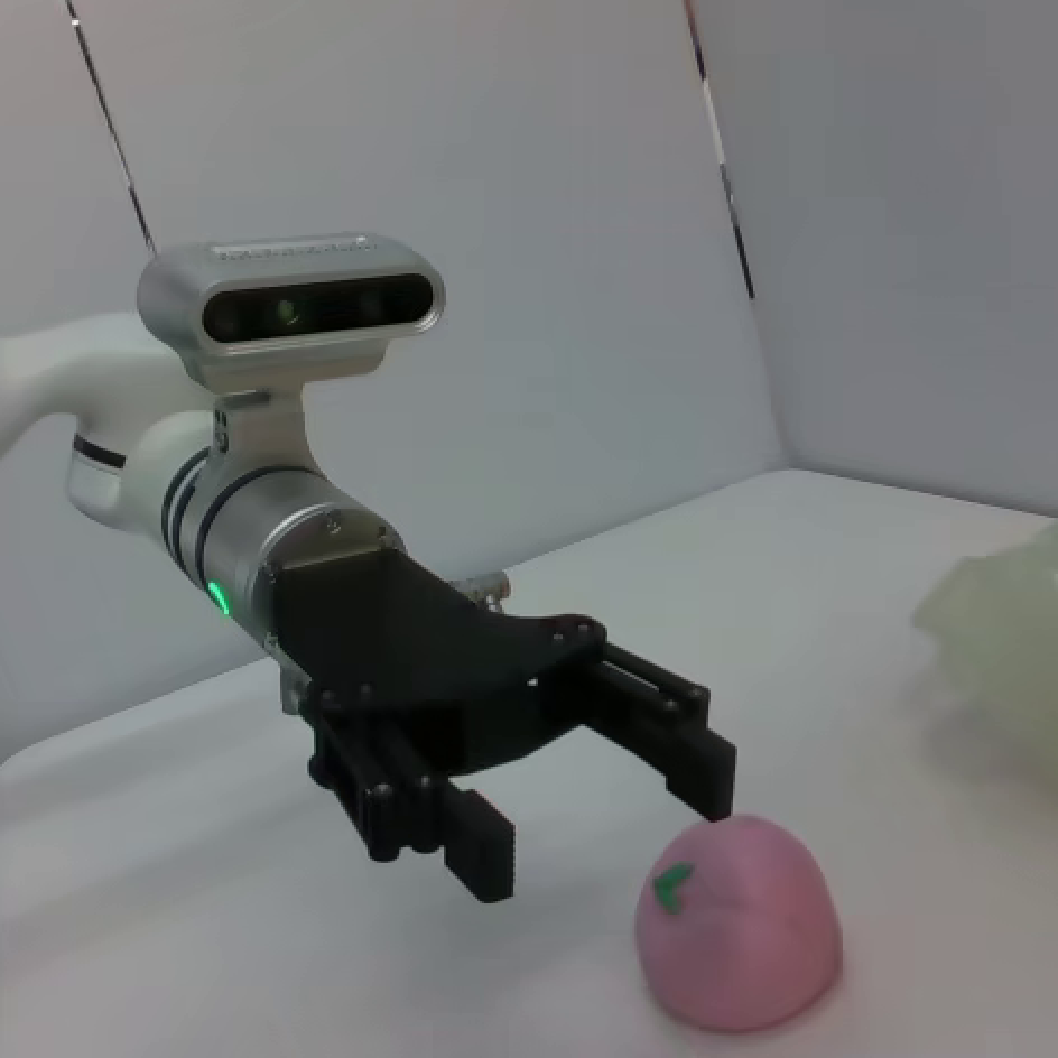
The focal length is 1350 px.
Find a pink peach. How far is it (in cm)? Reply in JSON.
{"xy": [738, 920], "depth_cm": 42.2}
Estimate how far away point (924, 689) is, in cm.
60.9
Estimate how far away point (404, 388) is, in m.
0.945
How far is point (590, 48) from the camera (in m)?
0.936
